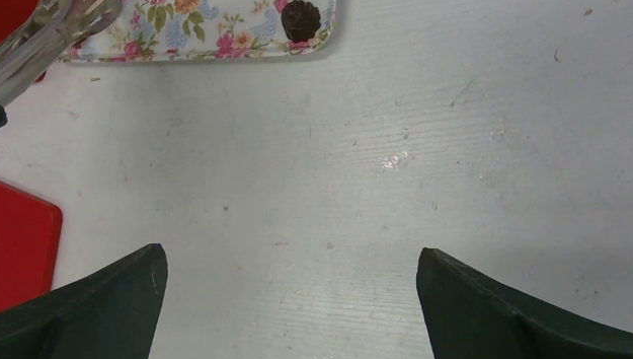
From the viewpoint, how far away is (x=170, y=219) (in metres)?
0.381

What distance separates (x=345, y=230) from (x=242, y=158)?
0.102m

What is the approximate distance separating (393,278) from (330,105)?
133mm

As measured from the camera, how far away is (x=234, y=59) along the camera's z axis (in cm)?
35.6

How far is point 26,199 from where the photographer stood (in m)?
0.439

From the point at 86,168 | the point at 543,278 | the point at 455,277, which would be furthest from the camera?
the point at 86,168

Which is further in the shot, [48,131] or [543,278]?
[48,131]

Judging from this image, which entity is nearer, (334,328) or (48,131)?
(334,328)

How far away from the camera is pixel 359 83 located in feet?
1.050

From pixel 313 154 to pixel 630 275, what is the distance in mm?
215

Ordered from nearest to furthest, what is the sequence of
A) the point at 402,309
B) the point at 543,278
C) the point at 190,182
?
the point at 543,278 → the point at 402,309 → the point at 190,182

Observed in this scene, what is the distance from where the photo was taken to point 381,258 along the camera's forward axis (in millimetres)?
315

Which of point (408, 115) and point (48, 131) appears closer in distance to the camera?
point (408, 115)

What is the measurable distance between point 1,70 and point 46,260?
0.713 ft

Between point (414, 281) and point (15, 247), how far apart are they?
0.413 m

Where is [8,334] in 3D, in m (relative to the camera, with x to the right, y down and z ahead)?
(-0.052, 0.026, 0.070)

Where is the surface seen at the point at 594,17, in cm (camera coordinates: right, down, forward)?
(16.5, -9.6, 27.0)

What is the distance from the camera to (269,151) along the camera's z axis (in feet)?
1.134

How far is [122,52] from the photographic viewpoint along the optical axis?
39.4 cm

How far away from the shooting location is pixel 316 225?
1.090 feet

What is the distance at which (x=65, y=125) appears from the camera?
425 mm

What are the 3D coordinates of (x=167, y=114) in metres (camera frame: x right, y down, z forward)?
(-0.130, -0.057, 0.381)
